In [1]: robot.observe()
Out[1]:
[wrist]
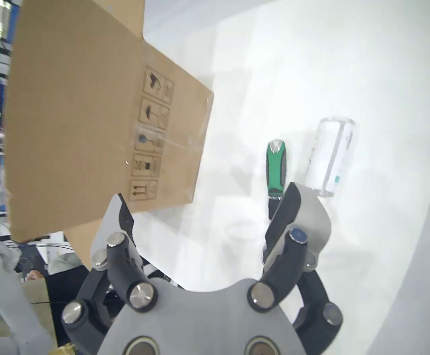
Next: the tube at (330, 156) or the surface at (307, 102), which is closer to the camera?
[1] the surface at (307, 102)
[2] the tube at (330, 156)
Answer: [2] the tube at (330, 156)
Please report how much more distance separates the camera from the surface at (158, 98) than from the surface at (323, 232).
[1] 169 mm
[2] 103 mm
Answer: [1] 169 mm
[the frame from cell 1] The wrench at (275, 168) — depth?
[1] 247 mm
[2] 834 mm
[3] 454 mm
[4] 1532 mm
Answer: [1] 247 mm
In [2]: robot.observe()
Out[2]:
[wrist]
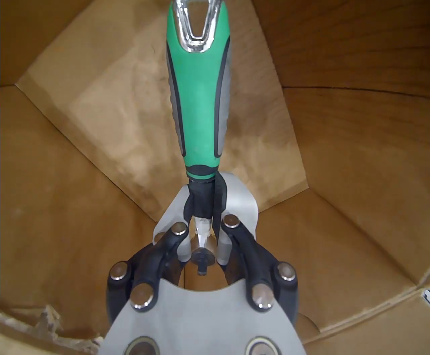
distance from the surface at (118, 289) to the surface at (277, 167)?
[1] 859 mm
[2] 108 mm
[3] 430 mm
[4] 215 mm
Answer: [4] 215 mm
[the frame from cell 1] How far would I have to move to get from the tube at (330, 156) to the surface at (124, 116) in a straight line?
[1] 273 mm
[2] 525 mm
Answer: [1] 273 mm
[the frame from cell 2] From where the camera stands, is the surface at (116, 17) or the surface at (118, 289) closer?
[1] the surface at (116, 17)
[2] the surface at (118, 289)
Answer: [2] the surface at (118, 289)
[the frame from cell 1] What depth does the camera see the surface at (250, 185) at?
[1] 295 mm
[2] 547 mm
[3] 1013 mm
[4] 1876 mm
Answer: [1] 295 mm
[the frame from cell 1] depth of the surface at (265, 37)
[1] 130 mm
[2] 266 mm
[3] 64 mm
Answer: [2] 266 mm
